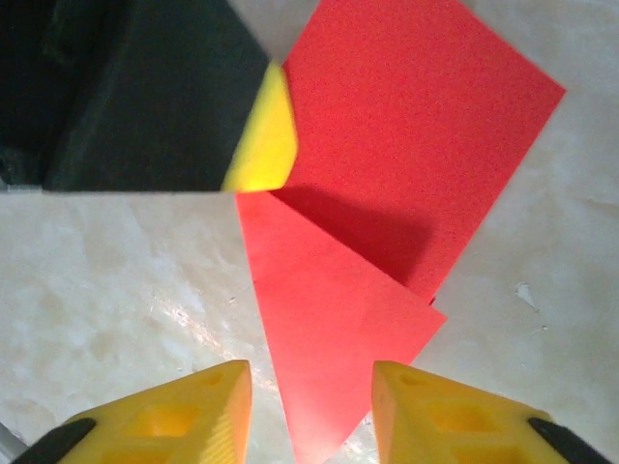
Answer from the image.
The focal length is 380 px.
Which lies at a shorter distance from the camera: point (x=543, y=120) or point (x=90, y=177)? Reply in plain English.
Point (x=90, y=177) is closest.
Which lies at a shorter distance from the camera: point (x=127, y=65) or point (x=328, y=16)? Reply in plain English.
Point (x=127, y=65) is closest.
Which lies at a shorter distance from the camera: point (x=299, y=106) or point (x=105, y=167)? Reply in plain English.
Point (x=105, y=167) is closest.
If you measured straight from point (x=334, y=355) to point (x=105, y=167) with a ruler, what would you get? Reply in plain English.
It's about 11.5 cm.
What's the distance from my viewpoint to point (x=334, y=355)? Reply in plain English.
15.8 cm, roughly.
